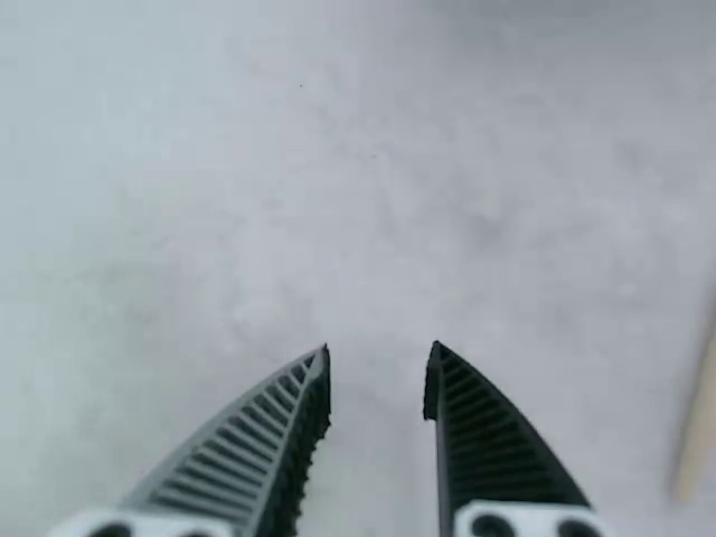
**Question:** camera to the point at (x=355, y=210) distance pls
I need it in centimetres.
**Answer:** ~16.7 cm

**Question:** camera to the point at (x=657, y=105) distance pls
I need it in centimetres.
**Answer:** ~14.7 cm

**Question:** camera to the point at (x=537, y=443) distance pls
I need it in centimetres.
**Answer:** ~9.2 cm

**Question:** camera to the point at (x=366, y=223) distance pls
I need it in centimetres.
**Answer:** ~16.6 cm

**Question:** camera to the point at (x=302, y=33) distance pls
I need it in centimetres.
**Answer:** ~17.9 cm

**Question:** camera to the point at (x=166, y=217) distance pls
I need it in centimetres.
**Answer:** ~18.6 cm

